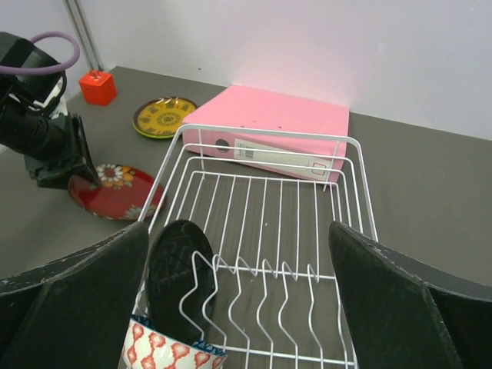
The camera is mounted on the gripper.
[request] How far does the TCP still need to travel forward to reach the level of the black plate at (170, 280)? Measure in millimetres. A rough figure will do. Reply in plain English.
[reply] The approach-axis offset between the TCP and the black plate at (170, 280) is 62 millimeters.
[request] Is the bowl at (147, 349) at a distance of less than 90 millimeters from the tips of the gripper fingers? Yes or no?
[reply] No.
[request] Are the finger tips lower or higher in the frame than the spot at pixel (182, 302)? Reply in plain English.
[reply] In the frame, the finger tips appear higher than the spot at pixel (182, 302).
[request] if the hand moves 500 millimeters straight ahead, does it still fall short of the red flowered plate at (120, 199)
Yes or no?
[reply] No.
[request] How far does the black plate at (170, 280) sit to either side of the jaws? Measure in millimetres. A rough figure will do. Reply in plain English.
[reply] To be in line with the black plate at (170, 280), the fingertips should slide 84 millimeters left.
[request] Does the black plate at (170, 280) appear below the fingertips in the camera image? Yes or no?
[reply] Yes.
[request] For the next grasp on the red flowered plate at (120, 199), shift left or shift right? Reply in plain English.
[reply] Horizontally, the red flowered plate at (120, 199) is offset from the gripper to the left.
